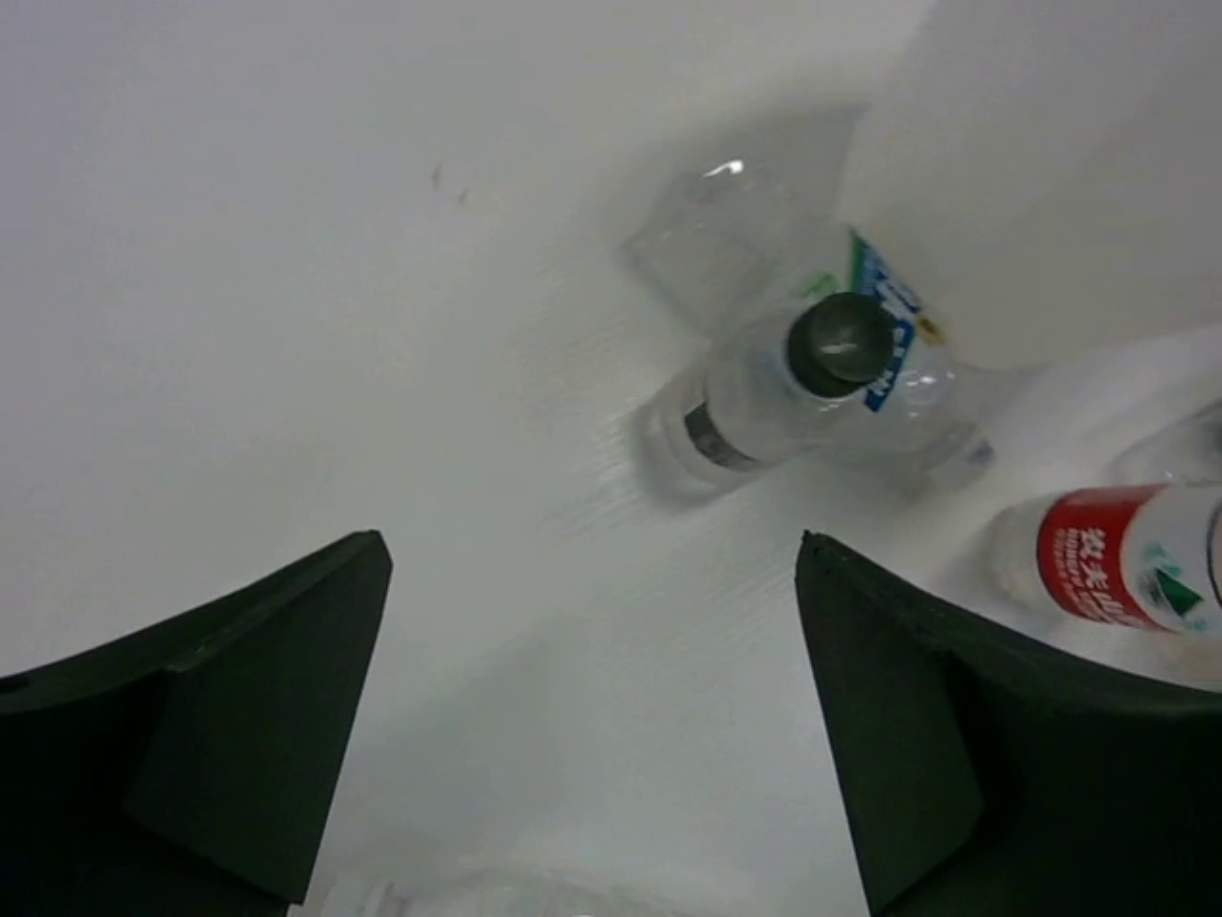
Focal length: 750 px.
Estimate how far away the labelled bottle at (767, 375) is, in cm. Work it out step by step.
Physical size ≈ 4.8 cm
Opposite edges: (743, 332), (809, 448)
Apparent size = √((809 - 743)² + (448 - 332)²) = 133 px
Depth = focal length × physical size / apparent size = 750 × 4.8 / 133 = 27.1 cm
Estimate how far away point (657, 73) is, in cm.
39.7
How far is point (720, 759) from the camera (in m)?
0.356
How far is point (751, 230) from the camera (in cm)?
39.3
